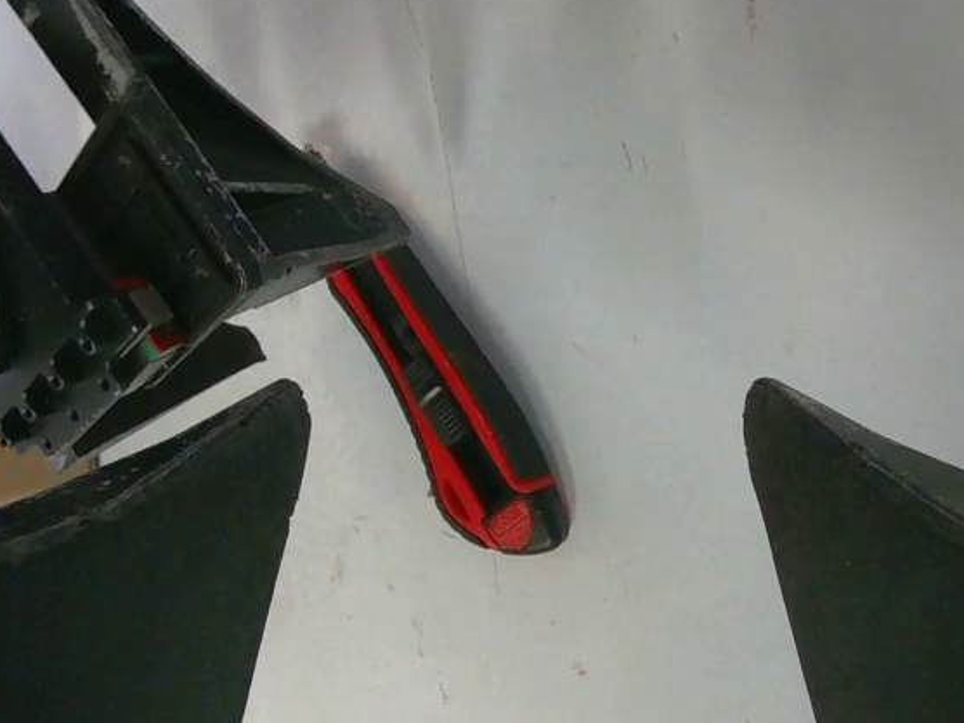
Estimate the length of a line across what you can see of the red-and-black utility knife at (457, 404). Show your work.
Actual size ≈ 3.5 cm
Edge pixels: (411, 427), (501, 383)
Size in the image = √((501 − 411)² + (427 − 383)²) = 100 px
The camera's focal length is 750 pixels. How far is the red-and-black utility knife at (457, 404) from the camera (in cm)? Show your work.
Distance = focal length × actual size / size in the image = 750 × 3.5 / 100 = 26.2 cm
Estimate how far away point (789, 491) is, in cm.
11.6
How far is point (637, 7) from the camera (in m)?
0.23
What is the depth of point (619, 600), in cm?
23.3
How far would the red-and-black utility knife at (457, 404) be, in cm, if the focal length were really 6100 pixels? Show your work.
Distance = focal length × actual size / size in the image = 6100 × 3.5 / 100 = 213.5 cm
